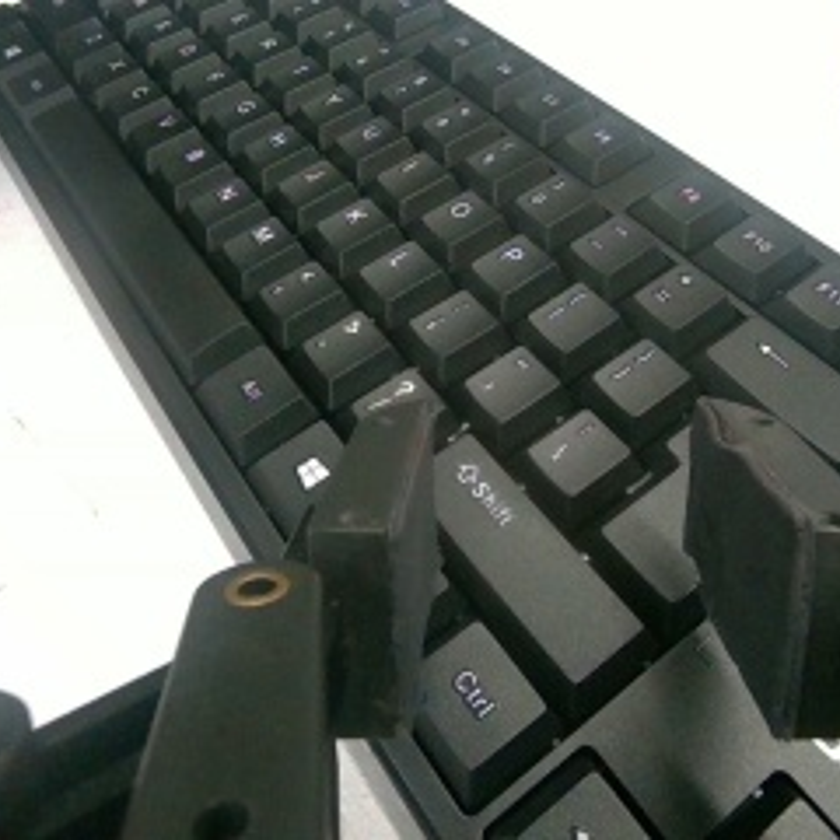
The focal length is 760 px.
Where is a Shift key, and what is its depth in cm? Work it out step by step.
Pixel: (551, 607)
Edge pixels: (484, 610), (566, 540)
Size in pixels = √((566 - 484)² + (610 - 540)²) = 108 px
Actual size ≈ 1.7 cm
Distance from the camera = focal length · actual size / size in pixels = 760 · 1.7 / 108 = 12.0 cm
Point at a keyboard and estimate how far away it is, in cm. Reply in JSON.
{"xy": [376, 225], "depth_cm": 16.7}
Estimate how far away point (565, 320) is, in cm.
14.7
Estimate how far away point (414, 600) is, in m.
0.081
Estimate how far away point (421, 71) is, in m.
0.199
